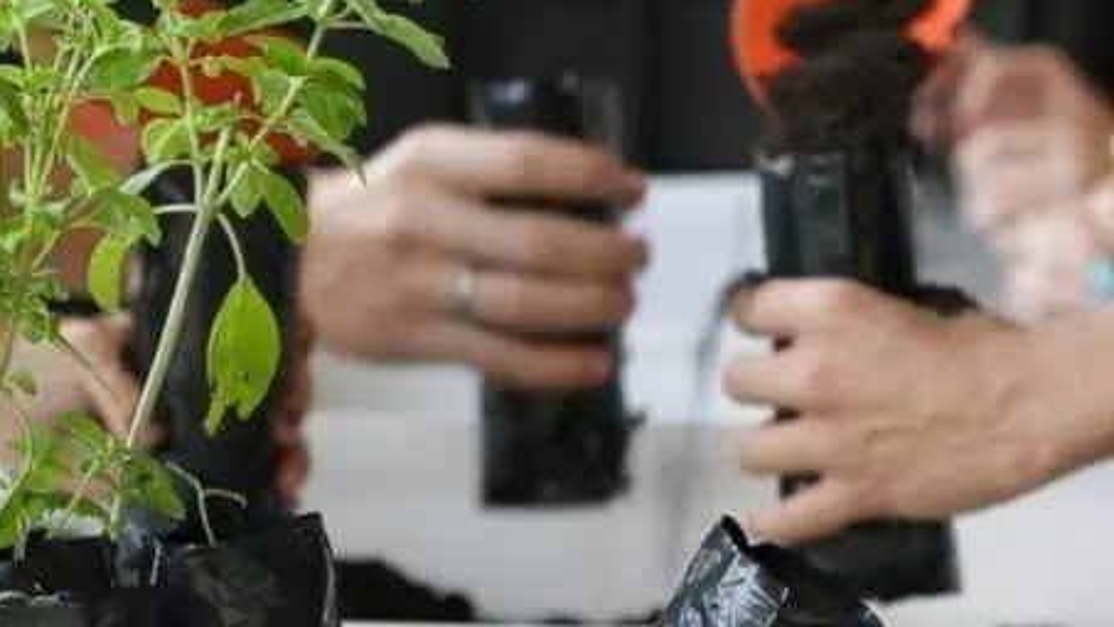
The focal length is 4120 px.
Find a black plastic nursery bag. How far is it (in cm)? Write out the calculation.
Position in the image: (574, 419)
Endpoints: (549, 84), (559, 502)
Apparent size = sqrt((559 - 549)^2 + (502 - 84)^2) = 418 px
True size: about 14.6 cm
Distance = focal length * true size / apparent size = 4120 * 14.6 / 418 = 143.9 cm
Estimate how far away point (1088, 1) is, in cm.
184.0
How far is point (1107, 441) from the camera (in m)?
1.246
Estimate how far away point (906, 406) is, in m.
1.254
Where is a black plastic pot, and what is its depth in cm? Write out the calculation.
Position in the image: (884, 259)
Endpoints: (834, 151), (898, 598)
Apparent size = sqrt((898 - 834)^2 + (598 - 151)^2) = 452 px
True size: about 13.9 cm
Distance = focal length * true size / apparent size = 4120 * 13.9 / 452 = 126.7 cm
